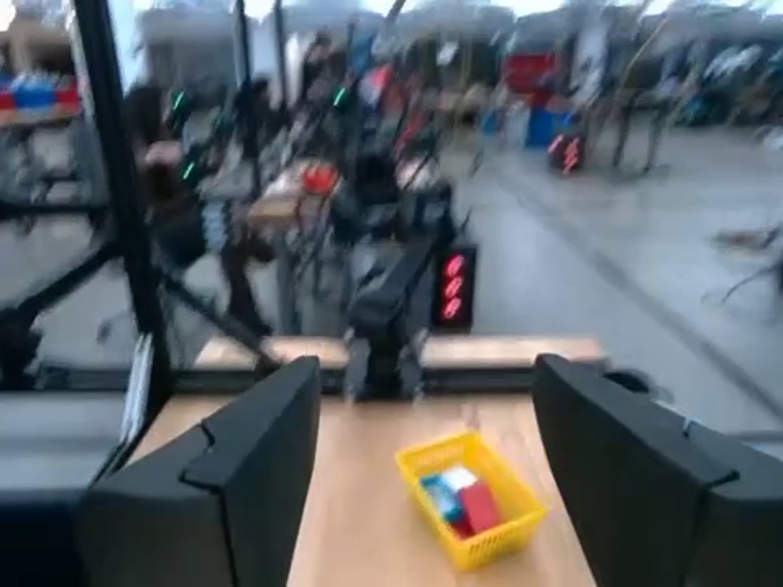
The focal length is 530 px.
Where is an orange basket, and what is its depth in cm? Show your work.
Pixel: (460, 450)
Edge pixels: (442, 439), (509, 552)
Size in pixels = √((509 - 442)² + (552 - 439)²) = 131 px
Physical size ≈ 15.2 cm
Distance from the camera = focal length × physical size / size in pixels = 530 × 15.2 / 131 = 61.5 cm
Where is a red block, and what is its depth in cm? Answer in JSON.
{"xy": [475, 495], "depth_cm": 59.7}
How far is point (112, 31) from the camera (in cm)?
68.0
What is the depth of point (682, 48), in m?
5.379
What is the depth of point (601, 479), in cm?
8.0
